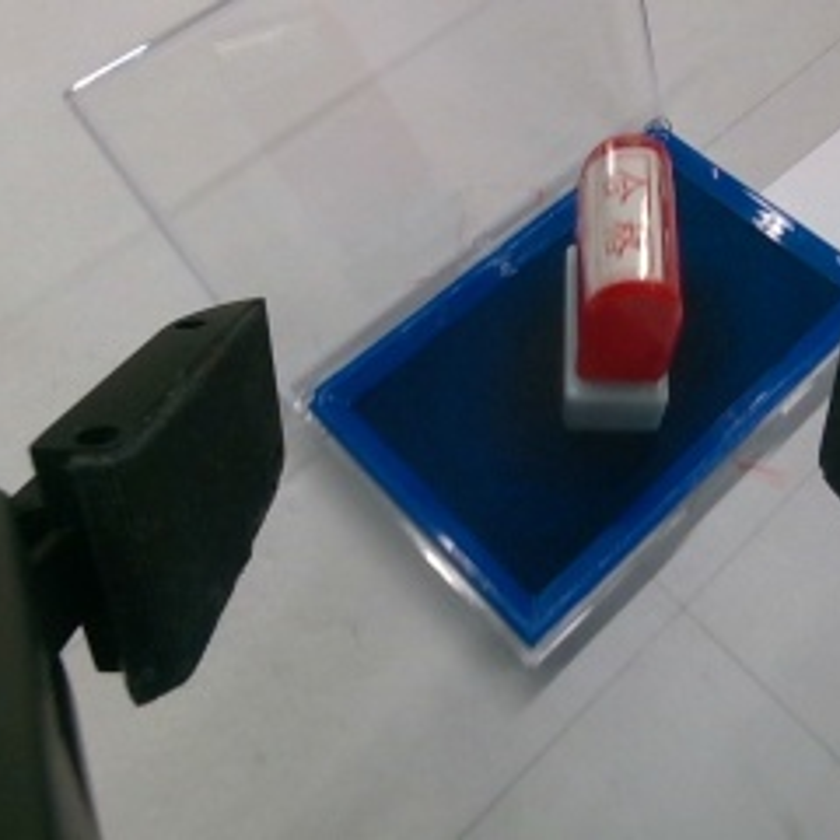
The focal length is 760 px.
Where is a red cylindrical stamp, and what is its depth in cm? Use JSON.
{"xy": [631, 309], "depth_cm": 14.3}
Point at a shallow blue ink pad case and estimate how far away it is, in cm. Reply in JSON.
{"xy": [404, 211], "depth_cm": 23.4}
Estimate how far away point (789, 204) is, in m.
0.230
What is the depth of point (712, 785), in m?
0.164
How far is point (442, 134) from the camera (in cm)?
24.7
